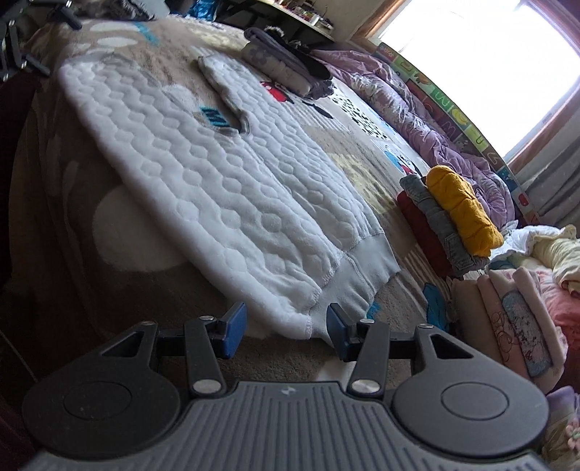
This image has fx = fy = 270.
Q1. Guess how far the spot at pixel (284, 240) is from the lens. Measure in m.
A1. It's 0.230 m away.

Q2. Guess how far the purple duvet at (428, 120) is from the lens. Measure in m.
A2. It's 1.406 m away.

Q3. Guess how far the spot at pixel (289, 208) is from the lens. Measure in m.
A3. It's 0.254 m away.

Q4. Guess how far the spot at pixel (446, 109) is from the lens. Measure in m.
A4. It's 1.371 m away.

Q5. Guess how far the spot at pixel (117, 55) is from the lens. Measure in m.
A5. It's 0.259 m away.

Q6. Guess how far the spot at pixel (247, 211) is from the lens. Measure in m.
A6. It's 0.228 m away.

